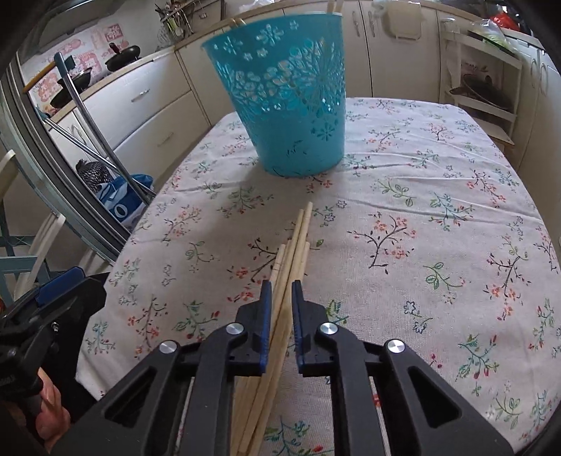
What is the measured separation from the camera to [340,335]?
74mm

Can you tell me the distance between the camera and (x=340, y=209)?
0.597 ft

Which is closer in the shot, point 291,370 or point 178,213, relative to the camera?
point 291,370

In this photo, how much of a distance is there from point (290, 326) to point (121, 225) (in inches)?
23.24

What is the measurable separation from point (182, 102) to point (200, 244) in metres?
1.39

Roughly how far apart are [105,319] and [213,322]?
0.14m

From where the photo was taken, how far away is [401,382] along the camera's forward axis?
4.8 cm

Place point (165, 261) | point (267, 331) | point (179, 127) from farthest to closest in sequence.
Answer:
point (179, 127) > point (165, 261) > point (267, 331)

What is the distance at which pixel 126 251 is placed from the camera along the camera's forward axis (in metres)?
0.21

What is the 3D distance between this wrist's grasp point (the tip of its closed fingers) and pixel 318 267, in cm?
3.8

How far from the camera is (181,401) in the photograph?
2.06 inches

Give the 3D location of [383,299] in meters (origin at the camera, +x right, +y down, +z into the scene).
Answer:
(0.067, 0.042, 0.127)

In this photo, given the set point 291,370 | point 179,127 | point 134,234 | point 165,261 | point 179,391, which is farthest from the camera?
point 179,127

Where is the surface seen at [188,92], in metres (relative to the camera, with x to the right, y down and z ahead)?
(-0.635, -0.971, 1.128)

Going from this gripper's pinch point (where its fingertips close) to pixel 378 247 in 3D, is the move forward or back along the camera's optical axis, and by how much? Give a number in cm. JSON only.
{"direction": "forward", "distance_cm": 2.1}

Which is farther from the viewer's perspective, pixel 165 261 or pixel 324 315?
pixel 165 261

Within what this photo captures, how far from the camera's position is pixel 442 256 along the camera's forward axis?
130mm

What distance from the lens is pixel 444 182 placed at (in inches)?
6.69

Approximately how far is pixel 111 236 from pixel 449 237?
0.69 m

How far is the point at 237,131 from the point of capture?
334 millimetres

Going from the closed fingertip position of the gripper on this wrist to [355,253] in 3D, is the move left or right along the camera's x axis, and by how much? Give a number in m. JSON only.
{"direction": "right", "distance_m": 0.053}

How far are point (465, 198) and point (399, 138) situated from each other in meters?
0.12

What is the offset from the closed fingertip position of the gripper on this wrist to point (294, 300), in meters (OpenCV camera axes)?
(0.005, -0.005, -0.027)

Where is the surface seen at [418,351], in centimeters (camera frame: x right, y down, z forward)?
(8.3, 7.1, 9.7)

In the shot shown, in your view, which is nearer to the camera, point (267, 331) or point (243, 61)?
point (267, 331)

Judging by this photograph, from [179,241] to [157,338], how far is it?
0.327 ft

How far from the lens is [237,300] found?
15.1cm
